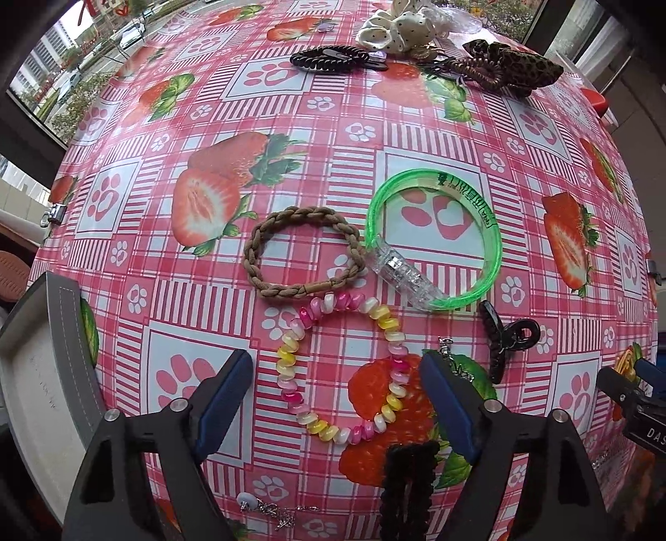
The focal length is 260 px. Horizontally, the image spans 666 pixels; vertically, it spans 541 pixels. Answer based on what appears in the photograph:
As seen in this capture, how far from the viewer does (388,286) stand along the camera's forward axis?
128 millimetres

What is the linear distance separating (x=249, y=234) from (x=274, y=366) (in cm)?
7.0

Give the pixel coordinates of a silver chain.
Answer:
[274,509]

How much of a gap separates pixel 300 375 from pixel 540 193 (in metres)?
0.210

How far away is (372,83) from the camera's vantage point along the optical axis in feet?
0.523

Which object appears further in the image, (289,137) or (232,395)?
(289,137)

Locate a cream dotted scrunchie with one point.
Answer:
(399, 29)

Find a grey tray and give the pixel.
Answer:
[37, 366]

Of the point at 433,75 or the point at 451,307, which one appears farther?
the point at 433,75

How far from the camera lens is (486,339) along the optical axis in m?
0.122

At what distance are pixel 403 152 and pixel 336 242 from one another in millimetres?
77

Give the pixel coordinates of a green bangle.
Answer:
(437, 237)

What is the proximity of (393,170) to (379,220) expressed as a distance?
1.42 inches

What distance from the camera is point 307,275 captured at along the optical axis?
0.128 metres

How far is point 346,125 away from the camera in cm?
14.8

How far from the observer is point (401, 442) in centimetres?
11.2

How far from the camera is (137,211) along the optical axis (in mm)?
138

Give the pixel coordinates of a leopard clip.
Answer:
(516, 67)

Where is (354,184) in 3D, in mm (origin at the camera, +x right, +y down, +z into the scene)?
(11, -57, 139)

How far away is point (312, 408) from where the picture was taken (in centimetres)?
11.6

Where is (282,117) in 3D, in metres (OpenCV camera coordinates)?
(-0.037, -0.117, 0.149)

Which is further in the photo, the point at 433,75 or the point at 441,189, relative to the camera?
the point at 433,75

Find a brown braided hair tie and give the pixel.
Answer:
[303,251]
